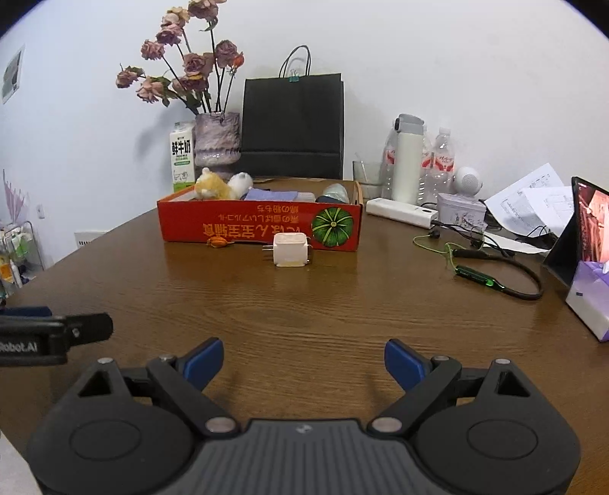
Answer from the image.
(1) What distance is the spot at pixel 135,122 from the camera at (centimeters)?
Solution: 75.9 centimeters.
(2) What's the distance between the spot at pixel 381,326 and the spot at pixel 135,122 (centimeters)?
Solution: Roughly 102.0 centimeters.
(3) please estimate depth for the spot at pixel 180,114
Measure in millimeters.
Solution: That's 728 millimeters.
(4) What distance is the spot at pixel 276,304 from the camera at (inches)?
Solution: Close to 11.1 inches.
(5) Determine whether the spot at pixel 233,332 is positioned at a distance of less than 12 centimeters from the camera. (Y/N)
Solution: N
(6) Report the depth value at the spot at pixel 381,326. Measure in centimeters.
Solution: Depth: 25.3 centimeters.
